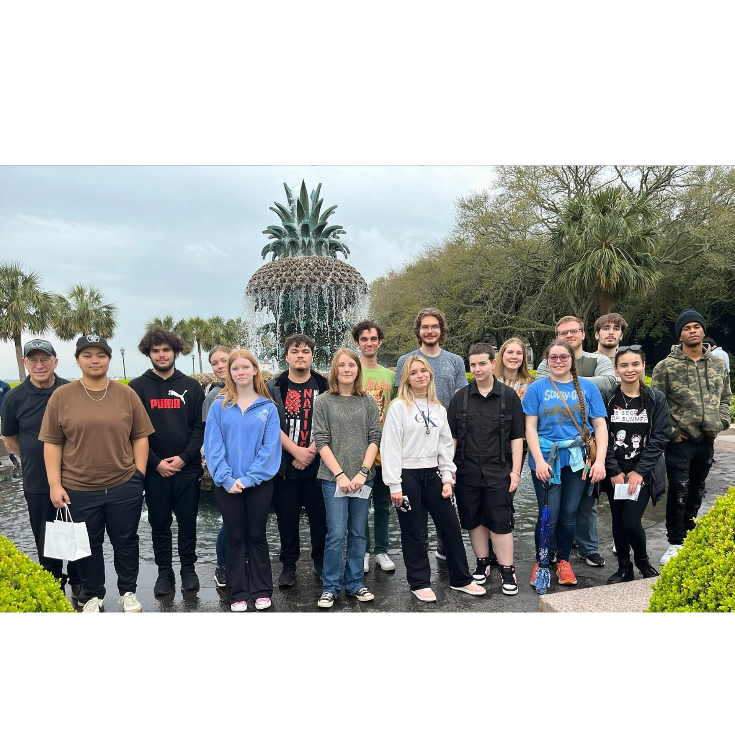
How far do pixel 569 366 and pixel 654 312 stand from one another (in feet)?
81.3

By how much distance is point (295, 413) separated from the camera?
442 centimetres

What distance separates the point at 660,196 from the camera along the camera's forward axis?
78.2 ft

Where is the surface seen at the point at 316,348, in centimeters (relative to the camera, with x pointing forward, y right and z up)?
(1116, -106, 39)

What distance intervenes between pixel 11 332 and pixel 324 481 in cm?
3596

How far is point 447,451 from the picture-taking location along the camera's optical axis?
4145 mm

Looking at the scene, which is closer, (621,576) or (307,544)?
(621,576)

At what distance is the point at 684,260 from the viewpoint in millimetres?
23031

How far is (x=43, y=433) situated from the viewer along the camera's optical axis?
149 inches

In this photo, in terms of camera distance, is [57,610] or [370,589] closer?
[57,610]

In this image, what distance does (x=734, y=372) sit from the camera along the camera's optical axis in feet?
74.8

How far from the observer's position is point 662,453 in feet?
14.2

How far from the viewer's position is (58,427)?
380 centimetres

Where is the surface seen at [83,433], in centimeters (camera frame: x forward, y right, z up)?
(379, -201, -47)

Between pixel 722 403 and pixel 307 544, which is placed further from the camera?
pixel 307 544

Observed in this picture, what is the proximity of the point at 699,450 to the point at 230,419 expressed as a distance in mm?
4104

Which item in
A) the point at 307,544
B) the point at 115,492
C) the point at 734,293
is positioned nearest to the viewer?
the point at 115,492

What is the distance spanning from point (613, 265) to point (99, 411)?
18.4 meters

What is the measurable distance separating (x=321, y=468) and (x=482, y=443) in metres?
1.29

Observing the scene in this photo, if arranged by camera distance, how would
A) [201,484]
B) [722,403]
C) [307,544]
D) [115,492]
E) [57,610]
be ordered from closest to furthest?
1. [57,610]
2. [115,492]
3. [722,403]
4. [307,544]
5. [201,484]

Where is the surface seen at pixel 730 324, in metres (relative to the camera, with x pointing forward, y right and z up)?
(25.27, 17.10, 2.03)

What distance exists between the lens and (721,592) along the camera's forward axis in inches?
102

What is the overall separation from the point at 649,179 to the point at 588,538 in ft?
81.8
